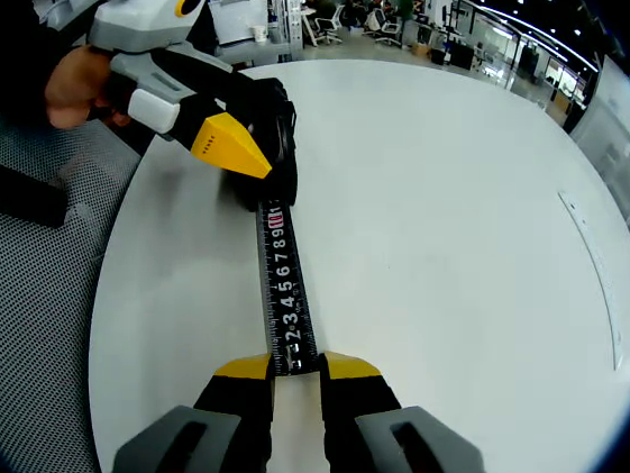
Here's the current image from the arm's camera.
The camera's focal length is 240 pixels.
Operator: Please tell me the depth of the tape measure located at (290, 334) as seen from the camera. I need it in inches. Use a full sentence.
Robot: Measured from the camera, the tape measure located at (290, 334) is 4.8 in away.
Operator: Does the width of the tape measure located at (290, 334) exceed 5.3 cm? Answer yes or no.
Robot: no
